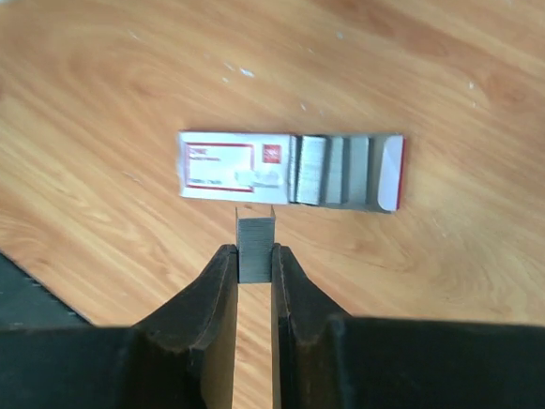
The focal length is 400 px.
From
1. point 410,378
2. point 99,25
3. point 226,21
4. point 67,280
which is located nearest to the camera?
point 410,378

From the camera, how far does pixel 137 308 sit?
278mm

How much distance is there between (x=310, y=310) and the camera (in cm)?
8.5

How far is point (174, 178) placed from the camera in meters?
0.253

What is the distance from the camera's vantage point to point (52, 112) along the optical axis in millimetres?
272

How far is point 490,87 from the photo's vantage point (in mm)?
195

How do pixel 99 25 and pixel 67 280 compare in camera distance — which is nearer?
pixel 99 25

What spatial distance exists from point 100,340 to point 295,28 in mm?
214

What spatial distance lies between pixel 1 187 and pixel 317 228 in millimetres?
245

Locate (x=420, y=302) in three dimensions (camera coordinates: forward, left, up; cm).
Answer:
(22.1, -8.0, -5.3)

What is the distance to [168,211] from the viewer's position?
258mm

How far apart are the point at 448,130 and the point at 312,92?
2.82 inches

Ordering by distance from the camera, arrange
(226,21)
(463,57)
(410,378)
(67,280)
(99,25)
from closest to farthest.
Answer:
(410,378) → (463,57) → (226,21) → (99,25) → (67,280)

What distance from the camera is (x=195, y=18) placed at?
0.232 meters

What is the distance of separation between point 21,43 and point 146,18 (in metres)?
0.104

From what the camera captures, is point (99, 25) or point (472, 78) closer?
point (472, 78)

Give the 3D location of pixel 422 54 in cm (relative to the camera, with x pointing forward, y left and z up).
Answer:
(20.1, -7.4, 7.3)

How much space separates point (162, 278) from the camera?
0.268 meters

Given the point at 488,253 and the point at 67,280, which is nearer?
the point at 488,253

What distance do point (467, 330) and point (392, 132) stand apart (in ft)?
0.620

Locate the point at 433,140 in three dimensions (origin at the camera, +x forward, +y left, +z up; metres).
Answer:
(0.206, -0.081, 0.032)

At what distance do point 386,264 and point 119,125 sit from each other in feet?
0.609

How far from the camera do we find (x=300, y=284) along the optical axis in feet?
0.336
